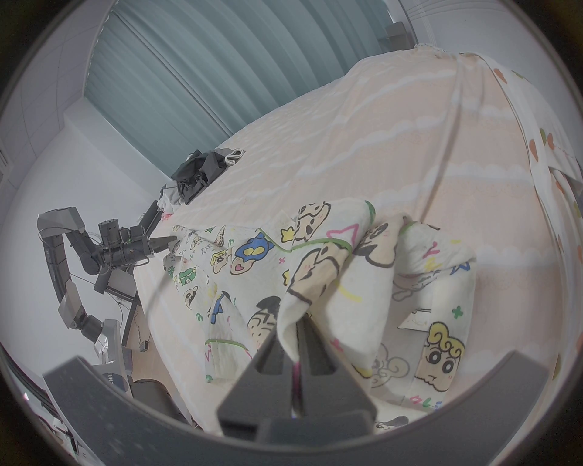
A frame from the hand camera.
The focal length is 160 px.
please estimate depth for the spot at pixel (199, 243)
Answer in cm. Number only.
27.8
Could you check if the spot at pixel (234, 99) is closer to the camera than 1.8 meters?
Yes.
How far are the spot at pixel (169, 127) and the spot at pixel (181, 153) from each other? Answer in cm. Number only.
40.4
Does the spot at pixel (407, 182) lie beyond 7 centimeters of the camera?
Yes.
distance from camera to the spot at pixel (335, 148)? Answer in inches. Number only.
7.7
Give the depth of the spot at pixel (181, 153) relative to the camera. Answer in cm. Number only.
174.7
